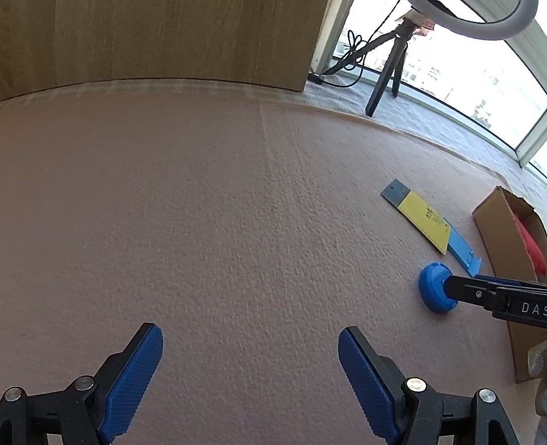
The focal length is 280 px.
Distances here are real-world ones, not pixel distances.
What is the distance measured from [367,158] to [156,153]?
242 millimetres

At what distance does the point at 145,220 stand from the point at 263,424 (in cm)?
16.8

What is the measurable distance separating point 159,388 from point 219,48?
0.392 metres

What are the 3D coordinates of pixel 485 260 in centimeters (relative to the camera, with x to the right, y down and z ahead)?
(28.7, 4.1, 28.6)

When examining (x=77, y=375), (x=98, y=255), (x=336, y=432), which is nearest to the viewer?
(x=77, y=375)

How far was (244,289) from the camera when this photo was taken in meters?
0.184

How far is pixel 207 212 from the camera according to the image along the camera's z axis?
21.5 centimetres

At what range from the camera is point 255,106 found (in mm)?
328

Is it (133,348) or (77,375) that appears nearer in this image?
(133,348)

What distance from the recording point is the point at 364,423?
14.5 centimetres

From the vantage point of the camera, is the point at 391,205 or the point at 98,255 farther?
the point at 391,205

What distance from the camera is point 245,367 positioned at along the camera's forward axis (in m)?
0.153

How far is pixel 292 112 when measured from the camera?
340mm

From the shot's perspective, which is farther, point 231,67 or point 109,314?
point 231,67

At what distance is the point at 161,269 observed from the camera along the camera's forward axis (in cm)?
17.6

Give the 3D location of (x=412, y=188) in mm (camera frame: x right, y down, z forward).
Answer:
(177, -46, 316)

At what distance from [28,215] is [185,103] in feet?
0.717

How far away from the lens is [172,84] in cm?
32.8

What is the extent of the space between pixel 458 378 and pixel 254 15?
475 mm

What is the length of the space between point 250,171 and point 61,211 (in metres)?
0.174

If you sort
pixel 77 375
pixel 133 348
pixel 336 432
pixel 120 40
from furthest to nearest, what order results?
pixel 120 40, pixel 336 432, pixel 77 375, pixel 133 348

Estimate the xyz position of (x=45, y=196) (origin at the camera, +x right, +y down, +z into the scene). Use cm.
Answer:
(-20.1, -3.0, 18.2)

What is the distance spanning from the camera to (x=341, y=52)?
423 millimetres
